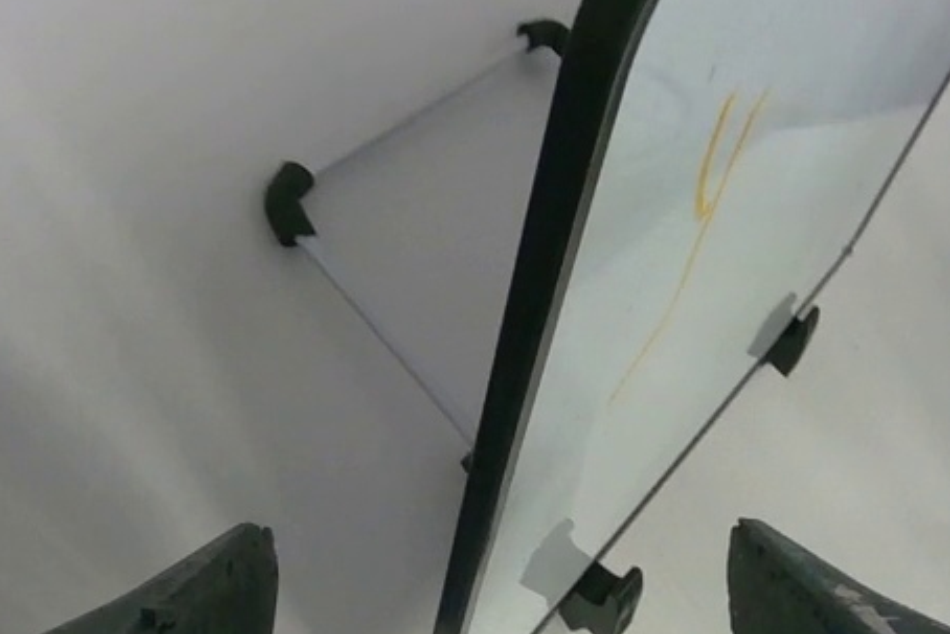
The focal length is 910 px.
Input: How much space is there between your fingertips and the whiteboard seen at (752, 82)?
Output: The gap is 7.9 cm.
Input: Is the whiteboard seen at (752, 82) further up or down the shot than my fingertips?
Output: The whiteboard seen at (752, 82) is further up in the shot.
